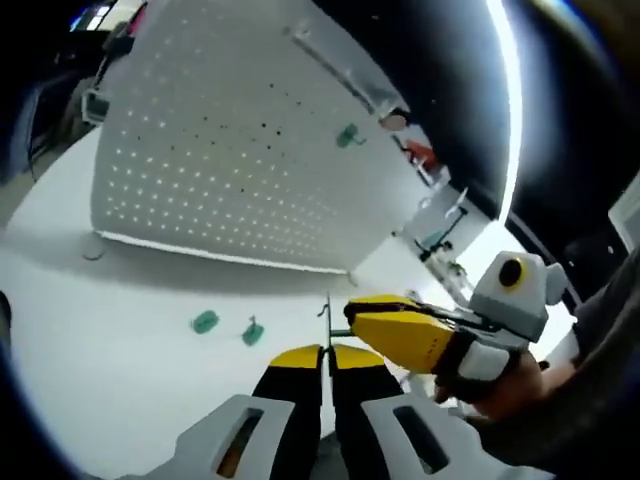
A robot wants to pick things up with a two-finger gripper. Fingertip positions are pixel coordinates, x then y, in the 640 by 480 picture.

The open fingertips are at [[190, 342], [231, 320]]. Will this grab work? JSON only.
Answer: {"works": false, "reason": "slips"}

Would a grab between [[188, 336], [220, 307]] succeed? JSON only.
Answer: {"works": true}

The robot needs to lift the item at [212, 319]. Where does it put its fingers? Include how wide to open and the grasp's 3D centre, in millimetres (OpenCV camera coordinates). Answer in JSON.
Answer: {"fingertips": [[197, 308], [214, 335]], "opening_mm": 50, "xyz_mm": [-173, 114, 265]}

